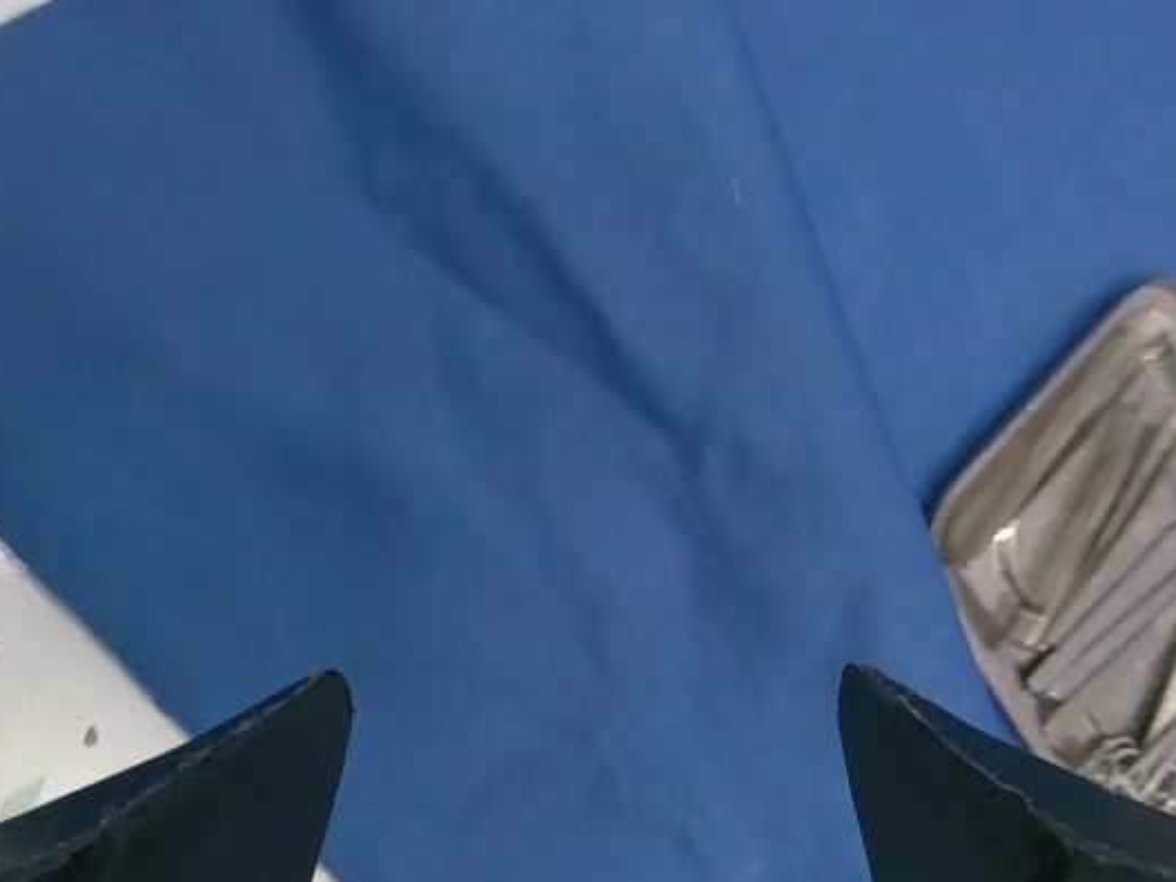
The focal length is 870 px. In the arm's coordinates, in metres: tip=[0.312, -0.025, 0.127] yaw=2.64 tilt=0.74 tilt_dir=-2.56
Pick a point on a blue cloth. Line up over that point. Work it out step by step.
Blue cloth: at (522, 366)
Spot straight below the gripper: (454, 551)
Offset right in the image ≈ 0.021 m
Offset up in the image ≈ 0.053 m
Image right, in the arm's axes = (cos(yaw), sin(yaw)) = (cos(2.64), sin(2.64)) = (-0.877, 0.481)
Image up, in the arm's axes = (-sin(yaw), cos(yaw)) = (-0.481, -0.877)
Move = offset right × image right + offset up × image up = 0.021 × (-0.877, 0.481) + 0.053 × (-0.481, -0.877) = (-0.044, -0.036) m
New position = tip + move = (0.312, -0.025) + (-0.044, -0.036) = (0.268, -0.061) m
Length of the move = √((-0.044)² + (-0.036)²) = 0.057 m
Lined up to begin with (within 0.02 m)? 0.057 ≥ 0.02, so no
